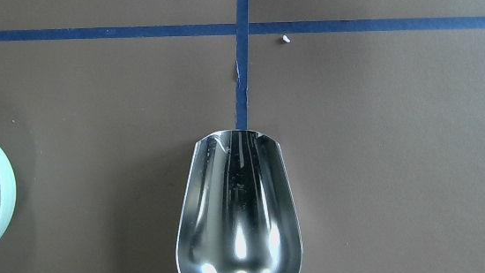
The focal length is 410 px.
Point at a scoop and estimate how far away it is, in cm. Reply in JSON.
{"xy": [237, 223], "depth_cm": 33.2}
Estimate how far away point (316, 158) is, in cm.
35.1
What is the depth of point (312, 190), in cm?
35.0
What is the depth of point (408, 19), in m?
0.346
